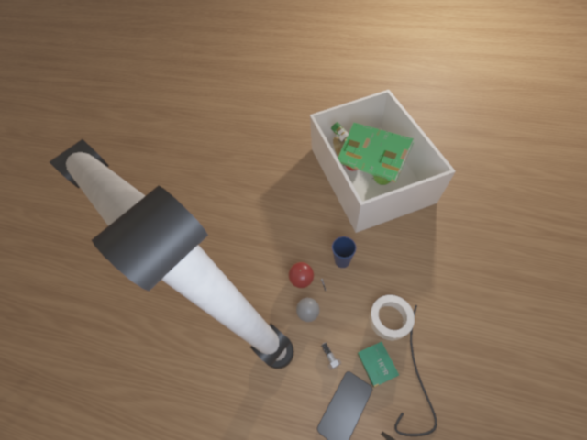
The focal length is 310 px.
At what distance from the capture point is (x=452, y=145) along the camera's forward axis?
1155 millimetres

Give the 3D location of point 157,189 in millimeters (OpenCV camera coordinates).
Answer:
(-123, -28, 277)

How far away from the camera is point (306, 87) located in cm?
139.4

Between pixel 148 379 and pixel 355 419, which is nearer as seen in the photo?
pixel 355 419

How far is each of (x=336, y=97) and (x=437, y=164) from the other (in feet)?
1.946

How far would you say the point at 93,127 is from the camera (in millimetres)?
1390

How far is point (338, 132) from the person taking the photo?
103.9 centimetres

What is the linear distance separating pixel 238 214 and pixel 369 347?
0.599m

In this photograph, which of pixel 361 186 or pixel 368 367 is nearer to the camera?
pixel 368 367

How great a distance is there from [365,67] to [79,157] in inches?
50.62

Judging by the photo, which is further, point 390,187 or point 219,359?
point 390,187

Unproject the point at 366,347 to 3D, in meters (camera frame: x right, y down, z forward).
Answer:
(0.199, 0.350, 0.839)

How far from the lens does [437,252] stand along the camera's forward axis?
95.4 cm

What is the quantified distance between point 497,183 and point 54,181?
1.687 m

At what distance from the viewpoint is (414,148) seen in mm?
1045

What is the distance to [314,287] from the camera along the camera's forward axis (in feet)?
3.067

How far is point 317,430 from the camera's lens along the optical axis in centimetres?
75.0
